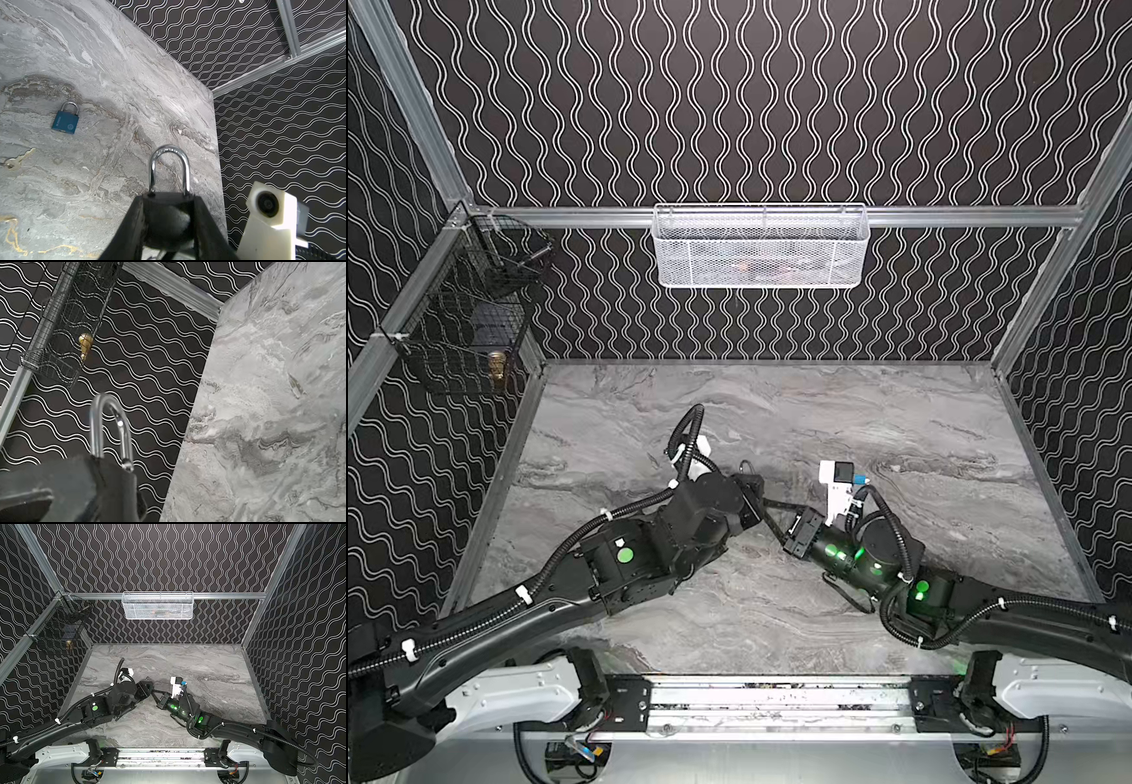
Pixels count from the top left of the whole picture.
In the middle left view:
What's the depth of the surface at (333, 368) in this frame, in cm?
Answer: 40.5
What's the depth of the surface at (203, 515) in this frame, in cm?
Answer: 49.2
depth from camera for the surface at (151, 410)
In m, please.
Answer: 0.730
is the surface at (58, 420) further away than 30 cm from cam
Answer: Yes
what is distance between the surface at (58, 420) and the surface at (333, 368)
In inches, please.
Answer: 19.9
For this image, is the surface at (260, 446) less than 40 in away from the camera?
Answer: Yes
